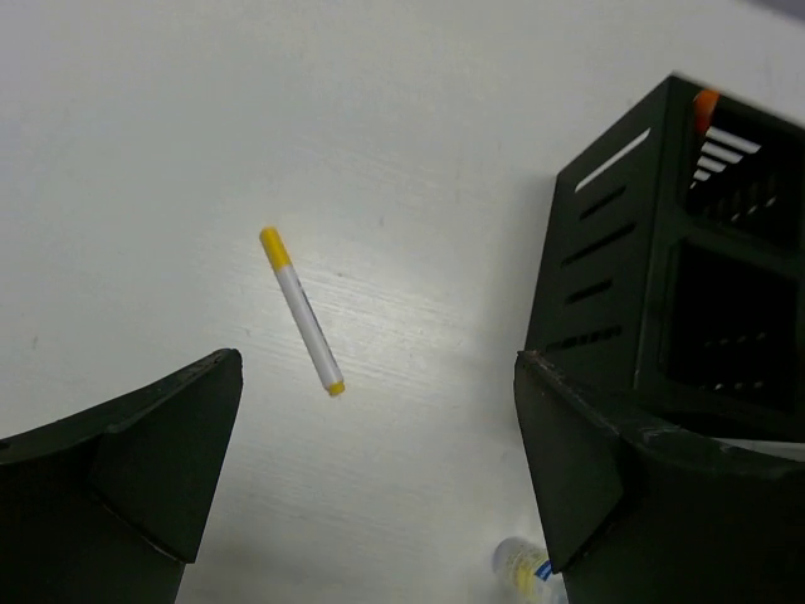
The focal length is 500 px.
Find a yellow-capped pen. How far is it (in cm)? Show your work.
Location: (303, 311)
Edges: (266, 228), (338, 394)
Size in pixels = sqrt((338 - 266)**2 + (394 - 228)**2) = 181 px
Physical size ~ 12.4 cm
Depth = focal length * physical size / size in pixels = 500 * 12.4 / 181 = 34.3 cm
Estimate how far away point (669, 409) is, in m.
0.247
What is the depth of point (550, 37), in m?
0.435
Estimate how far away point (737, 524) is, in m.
0.053
